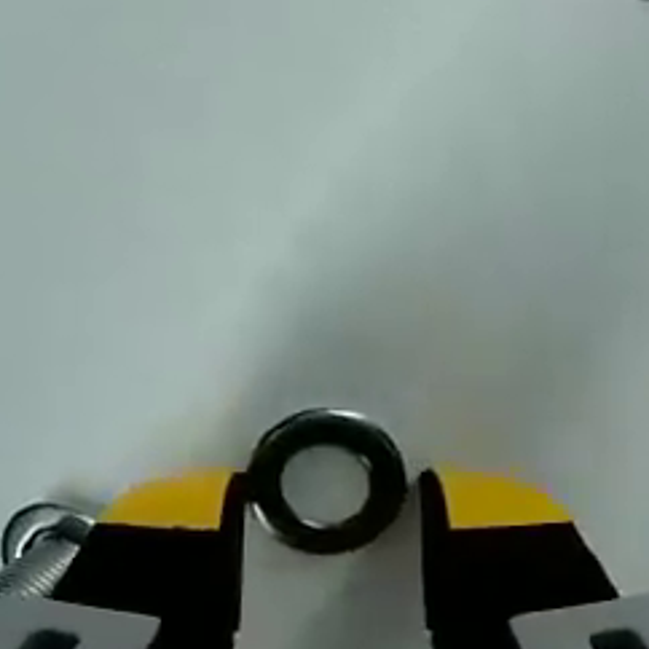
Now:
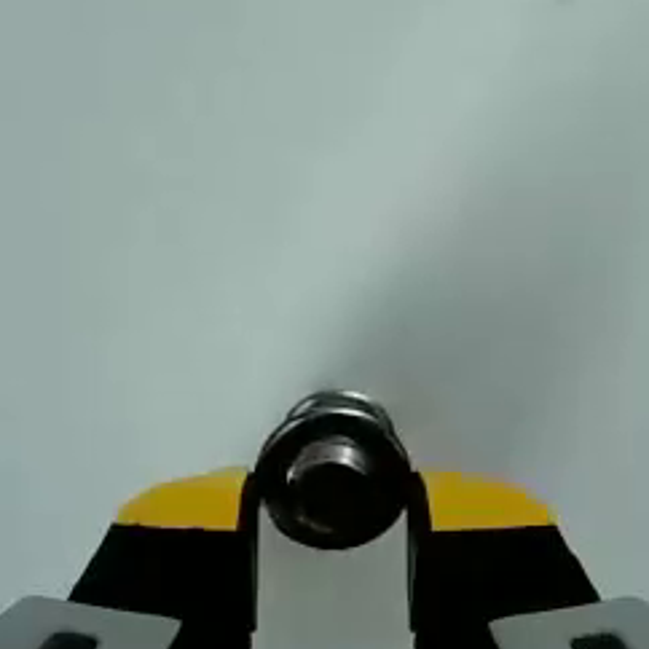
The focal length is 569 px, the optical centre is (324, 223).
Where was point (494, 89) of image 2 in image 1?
[308, 75]
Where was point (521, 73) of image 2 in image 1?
[351, 51]
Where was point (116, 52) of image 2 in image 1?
out of view
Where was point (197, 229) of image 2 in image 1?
out of view
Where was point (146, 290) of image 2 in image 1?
out of view
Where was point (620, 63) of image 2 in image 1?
[511, 31]
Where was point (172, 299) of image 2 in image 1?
out of view
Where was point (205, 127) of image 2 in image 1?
out of view
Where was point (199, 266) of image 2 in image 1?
out of view
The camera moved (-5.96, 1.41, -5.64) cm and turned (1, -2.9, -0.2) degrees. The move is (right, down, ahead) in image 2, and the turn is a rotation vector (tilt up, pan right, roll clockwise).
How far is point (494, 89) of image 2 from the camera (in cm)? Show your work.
In image 1: (308, 75)
Lens distortion: too large to triangulate
Depth: about 19.9 cm
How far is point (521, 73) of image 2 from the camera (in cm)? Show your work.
In image 1: (351, 51)
Lens distortion: too large to triangulate
Depth: about 19.9 cm
